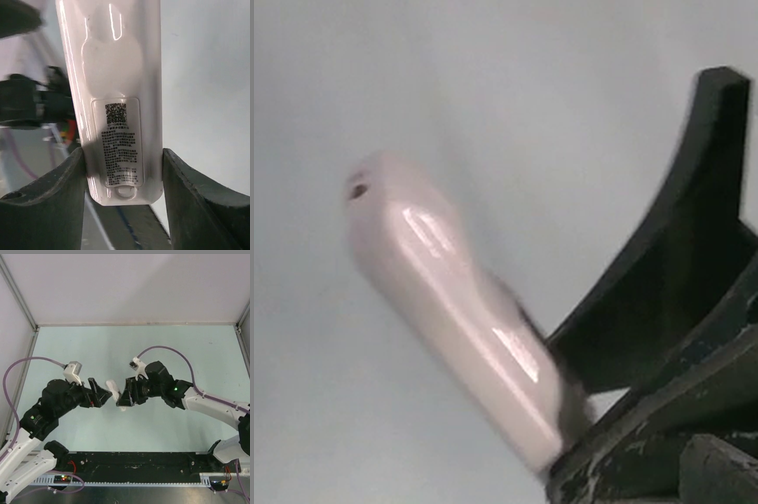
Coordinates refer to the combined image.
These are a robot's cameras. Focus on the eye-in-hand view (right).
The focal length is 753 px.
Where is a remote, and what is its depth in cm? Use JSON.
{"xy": [456, 313], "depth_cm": 18.2}
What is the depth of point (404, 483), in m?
0.381
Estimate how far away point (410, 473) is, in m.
0.384
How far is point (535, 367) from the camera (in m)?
0.195
